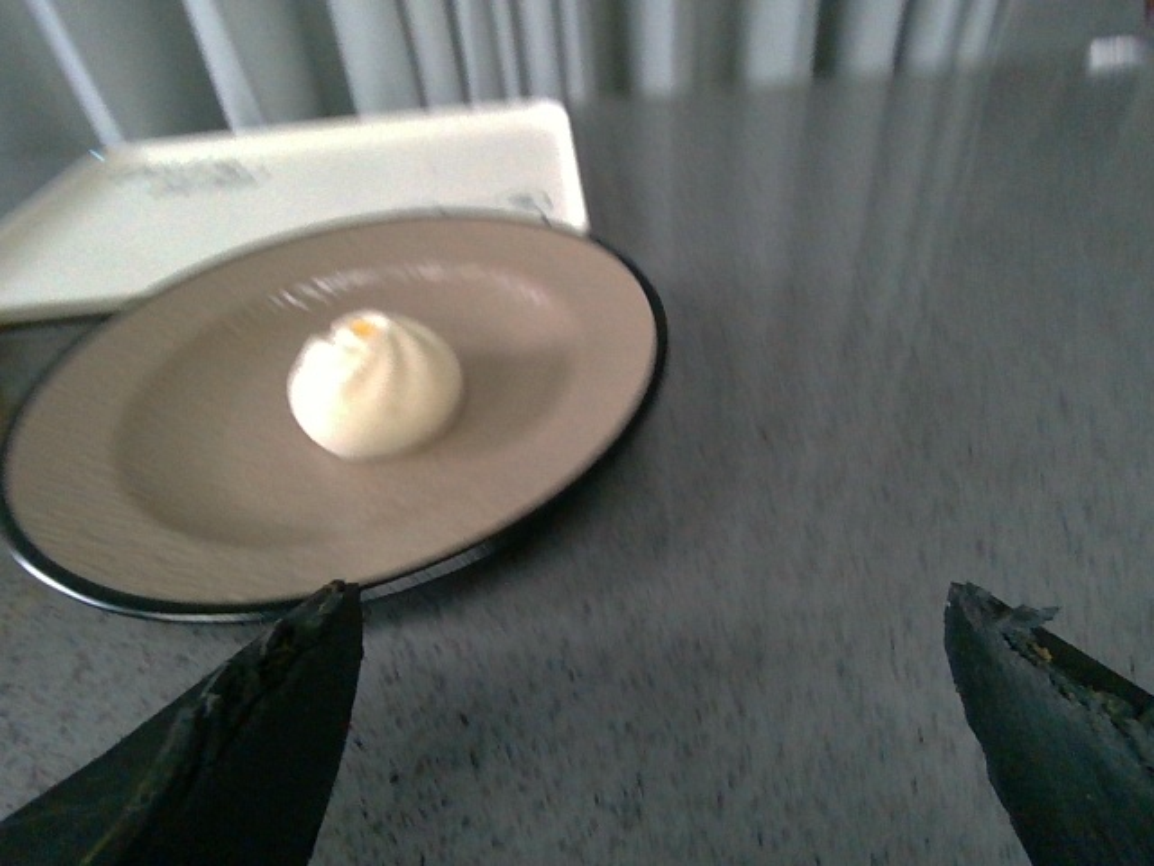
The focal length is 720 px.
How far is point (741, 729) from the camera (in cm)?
18.7
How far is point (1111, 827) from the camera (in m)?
0.07
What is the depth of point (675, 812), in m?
0.17
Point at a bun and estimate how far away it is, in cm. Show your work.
Pixel: (375, 383)
Endpoints: (306, 432), (442, 341)
Span in the image = sqrt((442 - 306)^2 + (432 - 341)^2) = 164 px
Real span: about 5.6 cm
Depth = focal length * real span / span in the image = 720 * 5.6 / 164 = 24.6 cm
